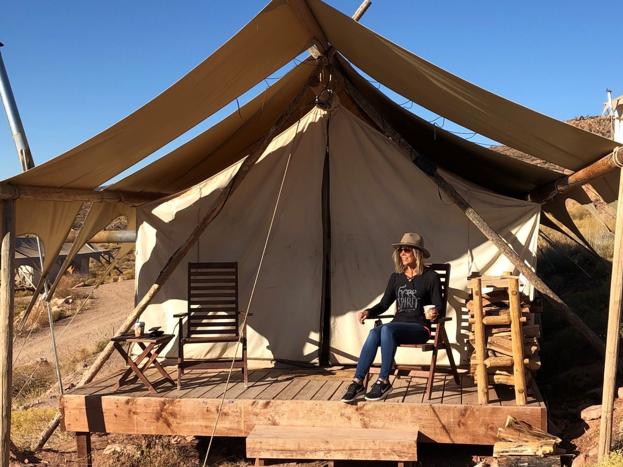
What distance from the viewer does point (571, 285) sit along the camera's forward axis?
797 centimetres

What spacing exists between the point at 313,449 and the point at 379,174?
266cm

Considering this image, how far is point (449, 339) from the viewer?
16.9ft

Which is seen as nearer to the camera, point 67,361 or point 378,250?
point 378,250

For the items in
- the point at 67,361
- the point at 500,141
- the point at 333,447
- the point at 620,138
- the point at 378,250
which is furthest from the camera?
the point at 620,138

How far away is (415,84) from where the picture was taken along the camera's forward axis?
4200mm

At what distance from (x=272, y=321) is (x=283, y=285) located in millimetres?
362

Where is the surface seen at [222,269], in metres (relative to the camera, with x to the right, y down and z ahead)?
(-0.84, 0.34, 5.70)

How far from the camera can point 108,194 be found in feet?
17.6

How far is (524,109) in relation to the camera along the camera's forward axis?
143 inches

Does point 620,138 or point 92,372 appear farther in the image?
point 620,138

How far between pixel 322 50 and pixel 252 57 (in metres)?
0.69

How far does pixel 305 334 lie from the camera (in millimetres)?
5591

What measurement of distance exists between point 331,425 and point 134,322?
1917 millimetres

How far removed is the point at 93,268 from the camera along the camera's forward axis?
22.5 metres

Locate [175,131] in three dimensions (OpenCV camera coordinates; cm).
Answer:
(-102, -76, 451)

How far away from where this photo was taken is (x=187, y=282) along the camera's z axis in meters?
5.55

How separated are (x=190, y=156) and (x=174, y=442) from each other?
2.51m

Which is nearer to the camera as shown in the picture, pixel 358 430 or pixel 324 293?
pixel 358 430

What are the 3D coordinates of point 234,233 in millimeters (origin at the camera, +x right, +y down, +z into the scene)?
(-740, 2, 5804)

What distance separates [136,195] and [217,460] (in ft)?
8.66

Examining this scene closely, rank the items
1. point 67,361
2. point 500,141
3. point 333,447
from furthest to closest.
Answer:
point 67,361, point 500,141, point 333,447

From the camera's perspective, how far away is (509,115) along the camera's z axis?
3.83 metres
